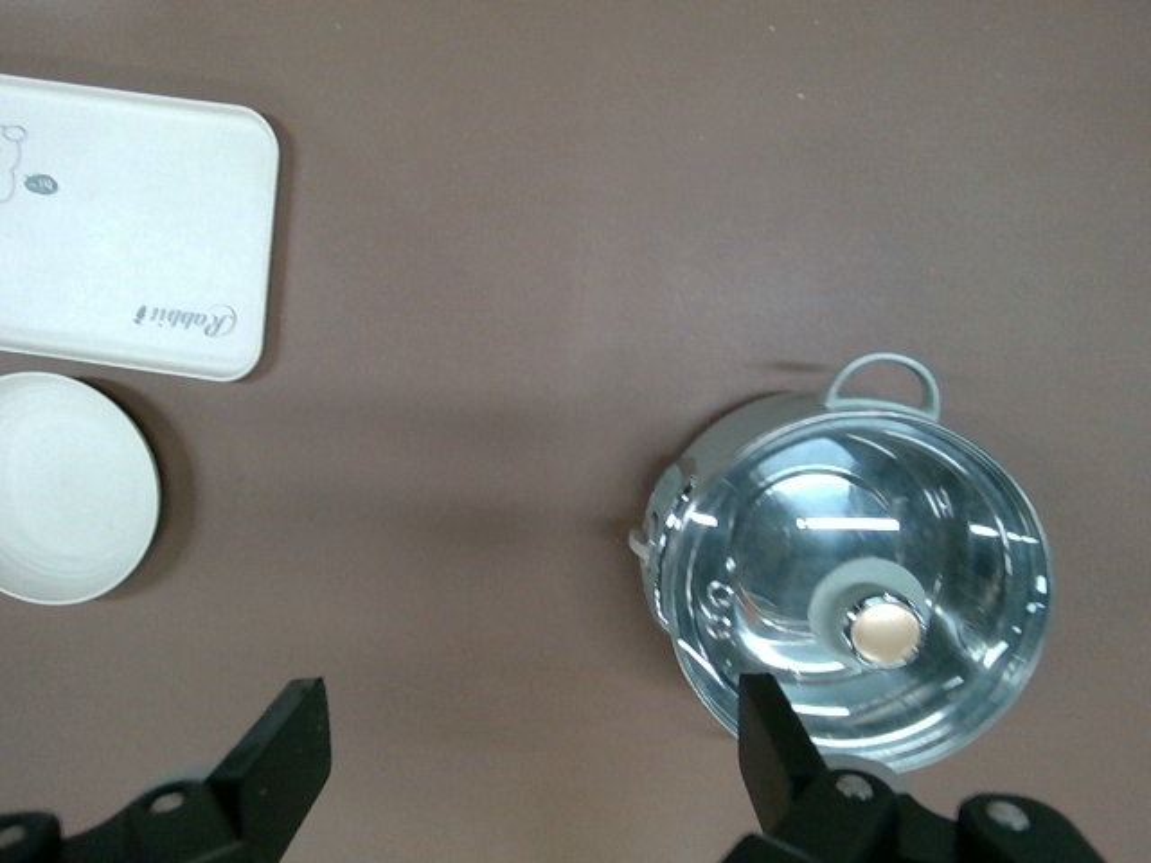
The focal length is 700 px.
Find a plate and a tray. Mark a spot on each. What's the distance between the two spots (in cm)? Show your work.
Plate: at (69, 513), depth ≈ 60.4 cm
Tray: at (128, 225), depth ≈ 57.2 cm
Gap across the image ≈ 25.3 cm
Depth gap = 60.4 - 57.2 = 3.2 cm
Straight-line distance = √(gap across the image² + depth gap²) = √(25.3² + 3.2²) = 25.5 cm
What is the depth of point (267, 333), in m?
0.578
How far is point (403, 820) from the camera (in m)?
0.622
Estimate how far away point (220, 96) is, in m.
0.558
